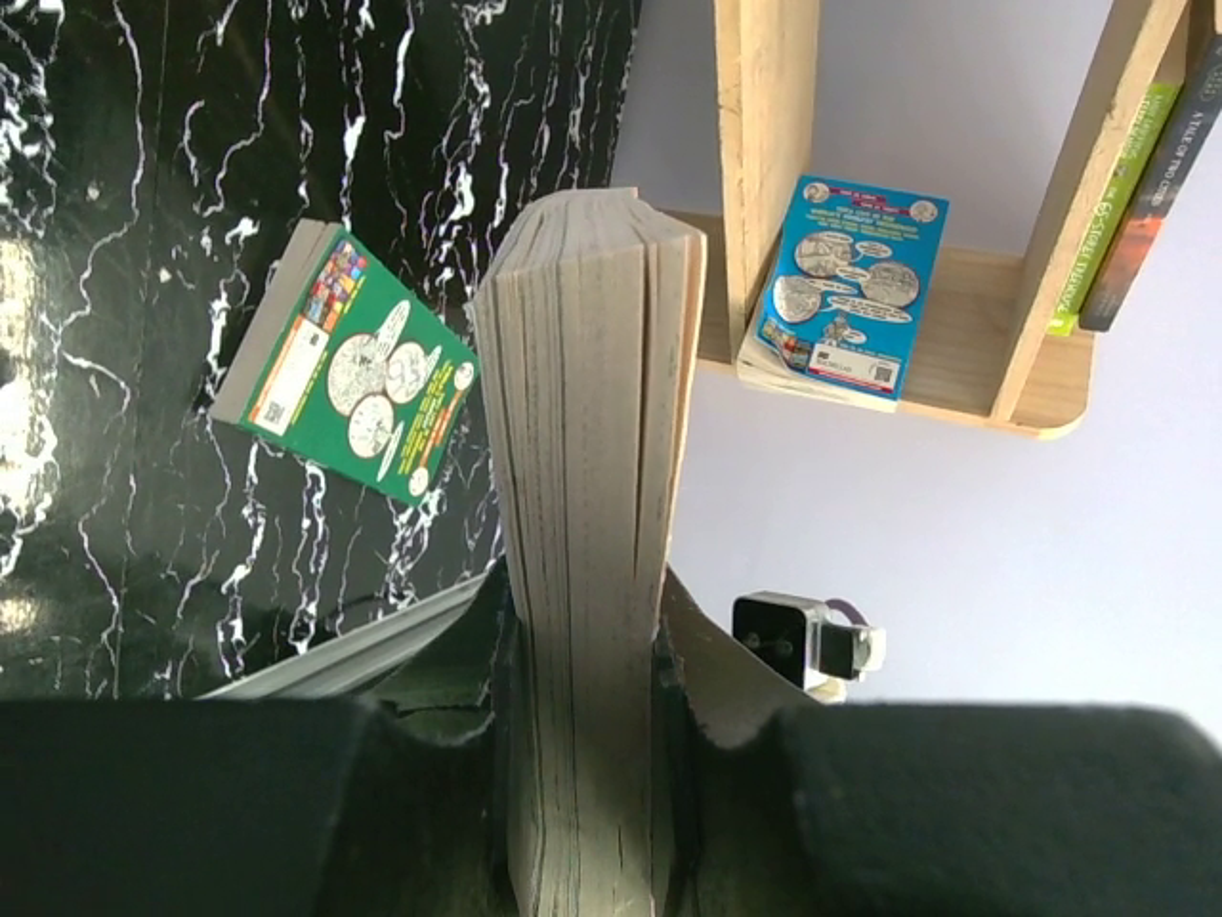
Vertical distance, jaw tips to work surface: 31 cm
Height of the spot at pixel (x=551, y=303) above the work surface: 32 cm
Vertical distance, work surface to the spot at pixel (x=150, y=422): 0 cm
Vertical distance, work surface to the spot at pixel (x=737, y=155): 21 cm
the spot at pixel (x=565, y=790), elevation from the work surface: 33 cm
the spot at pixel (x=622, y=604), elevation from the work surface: 33 cm
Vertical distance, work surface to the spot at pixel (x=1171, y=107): 45 cm
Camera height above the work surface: 36 cm
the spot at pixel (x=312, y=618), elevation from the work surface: 0 cm
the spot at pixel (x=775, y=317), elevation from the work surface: 24 cm
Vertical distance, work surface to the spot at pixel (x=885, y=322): 32 cm
